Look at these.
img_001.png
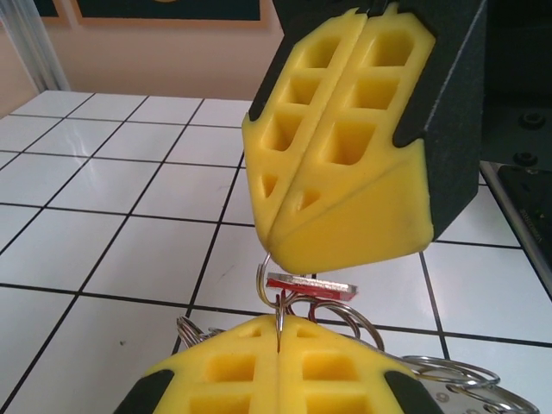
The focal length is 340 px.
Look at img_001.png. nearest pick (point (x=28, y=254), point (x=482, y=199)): point (x=28, y=254)
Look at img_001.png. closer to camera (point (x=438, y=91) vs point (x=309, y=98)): point (x=438, y=91)
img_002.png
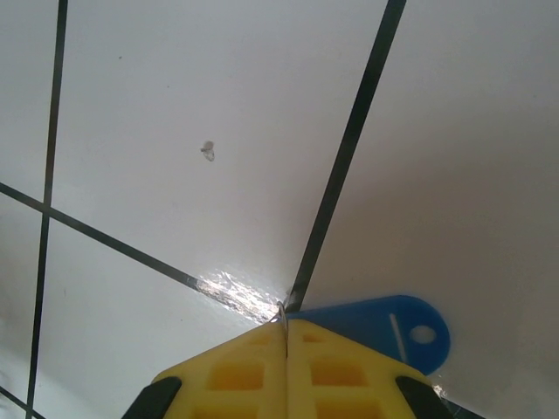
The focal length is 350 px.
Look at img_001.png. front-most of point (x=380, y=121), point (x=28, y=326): point (x=380, y=121)
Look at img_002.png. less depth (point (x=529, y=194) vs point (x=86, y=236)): point (x=529, y=194)
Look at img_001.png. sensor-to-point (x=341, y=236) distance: 7.8cm
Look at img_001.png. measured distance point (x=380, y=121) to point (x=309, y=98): 2.7cm
